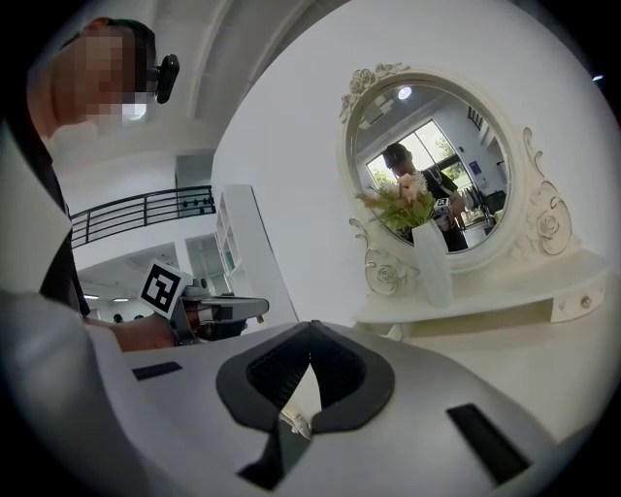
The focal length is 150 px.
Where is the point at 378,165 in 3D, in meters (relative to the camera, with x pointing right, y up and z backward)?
(0.217, 0.271, -0.414)

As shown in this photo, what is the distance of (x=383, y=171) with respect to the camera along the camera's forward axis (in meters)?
0.41

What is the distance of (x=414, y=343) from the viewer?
0.32m

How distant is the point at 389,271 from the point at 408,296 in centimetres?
10.7

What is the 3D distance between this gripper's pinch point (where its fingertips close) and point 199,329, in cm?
18.4

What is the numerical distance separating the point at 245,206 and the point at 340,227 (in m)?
0.85

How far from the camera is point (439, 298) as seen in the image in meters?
0.28

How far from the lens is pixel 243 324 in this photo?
8.58 inches

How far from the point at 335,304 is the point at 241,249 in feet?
2.38

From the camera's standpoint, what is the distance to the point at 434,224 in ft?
0.97

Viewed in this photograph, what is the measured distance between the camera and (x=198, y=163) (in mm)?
3414

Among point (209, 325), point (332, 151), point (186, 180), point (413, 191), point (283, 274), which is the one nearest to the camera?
point (209, 325)

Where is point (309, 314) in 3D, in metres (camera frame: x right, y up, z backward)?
(-0.019, -0.444, -0.937)

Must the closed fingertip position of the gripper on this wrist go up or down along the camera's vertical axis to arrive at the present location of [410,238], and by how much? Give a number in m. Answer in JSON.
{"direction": "up", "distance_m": 0.084}

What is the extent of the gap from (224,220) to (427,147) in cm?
141.7

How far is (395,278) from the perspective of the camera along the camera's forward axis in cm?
43.7

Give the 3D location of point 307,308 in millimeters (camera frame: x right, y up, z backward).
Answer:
(-31, -393, -934)

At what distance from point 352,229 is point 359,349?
0.53 meters

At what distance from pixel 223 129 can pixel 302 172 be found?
195.75 inches

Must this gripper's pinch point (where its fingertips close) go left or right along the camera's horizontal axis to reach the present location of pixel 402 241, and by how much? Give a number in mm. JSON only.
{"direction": "right", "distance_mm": 276}

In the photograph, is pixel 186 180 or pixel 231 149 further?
pixel 186 180

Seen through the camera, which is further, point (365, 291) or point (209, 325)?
point (365, 291)

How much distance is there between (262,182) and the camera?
1003 millimetres

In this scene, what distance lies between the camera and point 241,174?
4.260 feet

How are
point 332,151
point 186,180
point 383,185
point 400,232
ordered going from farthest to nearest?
point 186,180
point 332,151
point 400,232
point 383,185

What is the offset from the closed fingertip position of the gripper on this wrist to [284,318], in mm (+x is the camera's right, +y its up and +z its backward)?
(-194, -468, -917)

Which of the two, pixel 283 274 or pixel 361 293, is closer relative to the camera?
pixel 361 293
